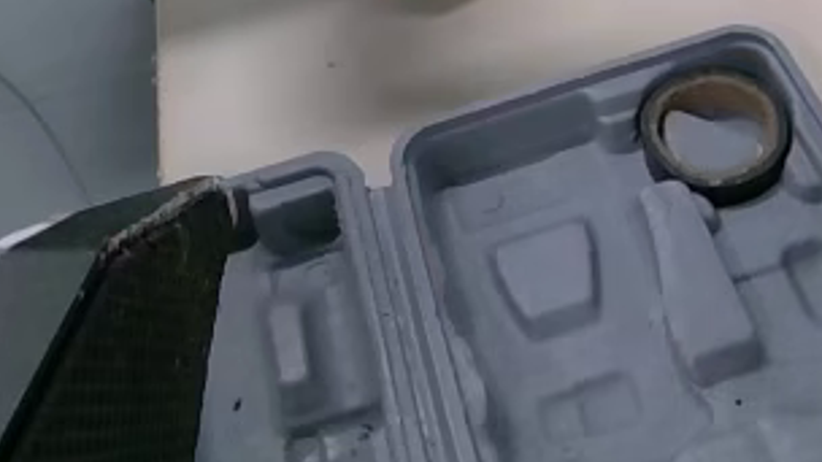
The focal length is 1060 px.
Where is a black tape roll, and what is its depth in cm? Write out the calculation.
Location: (709, 93)
Endpoints: (644, 100), (782, 162)
Size in pixels = √((782 - 644)² + (162 - 100)²) = 151 px
Real size ≈ 4.4 cm
Distance = focal length · real size / size in pixels = 1060 · 4.4 / 151 = 30.9 cm
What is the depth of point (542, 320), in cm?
28.4
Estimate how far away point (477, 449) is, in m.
0.254
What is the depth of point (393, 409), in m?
0.259
